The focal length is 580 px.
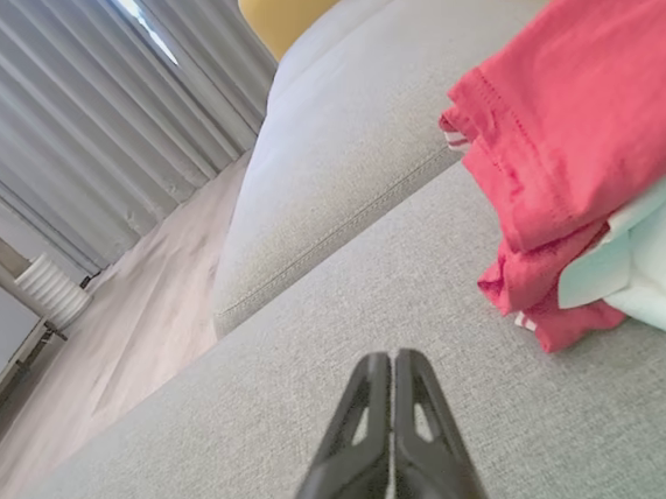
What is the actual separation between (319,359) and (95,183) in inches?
154.59

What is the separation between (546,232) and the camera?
181mm

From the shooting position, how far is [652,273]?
179 mm

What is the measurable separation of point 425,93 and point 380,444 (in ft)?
2.00

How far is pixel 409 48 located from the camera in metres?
0.85

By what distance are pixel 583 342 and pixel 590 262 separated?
2.9cm

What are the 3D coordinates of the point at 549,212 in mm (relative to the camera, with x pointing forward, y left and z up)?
(181, -69, 12)

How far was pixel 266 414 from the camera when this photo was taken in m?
0.29

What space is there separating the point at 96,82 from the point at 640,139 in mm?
3913

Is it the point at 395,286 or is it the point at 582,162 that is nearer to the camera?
the point at 582,162

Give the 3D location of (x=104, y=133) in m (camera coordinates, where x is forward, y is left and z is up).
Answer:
(3.783, 1.396, 0.700)

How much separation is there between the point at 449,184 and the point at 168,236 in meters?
3.13

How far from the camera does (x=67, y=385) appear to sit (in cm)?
236.9

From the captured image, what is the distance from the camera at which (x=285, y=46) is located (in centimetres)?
279.8

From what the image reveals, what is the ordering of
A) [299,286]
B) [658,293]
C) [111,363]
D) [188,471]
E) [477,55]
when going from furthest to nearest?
[111,363] > [477,55] > [299,286] > [188,471] > [658,293]

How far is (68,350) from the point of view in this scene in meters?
2.87

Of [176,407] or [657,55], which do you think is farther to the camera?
[176,407]

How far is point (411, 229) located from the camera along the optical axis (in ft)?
1.20

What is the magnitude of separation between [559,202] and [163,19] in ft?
12.28

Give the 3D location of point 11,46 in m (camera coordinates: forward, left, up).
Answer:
(3.588, 1.829, 1.150)

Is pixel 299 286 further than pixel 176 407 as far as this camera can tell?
Yes

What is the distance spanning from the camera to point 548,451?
0.17 metres

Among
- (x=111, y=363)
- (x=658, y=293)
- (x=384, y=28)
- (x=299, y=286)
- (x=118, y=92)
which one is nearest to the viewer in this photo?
(x=658, y=293)
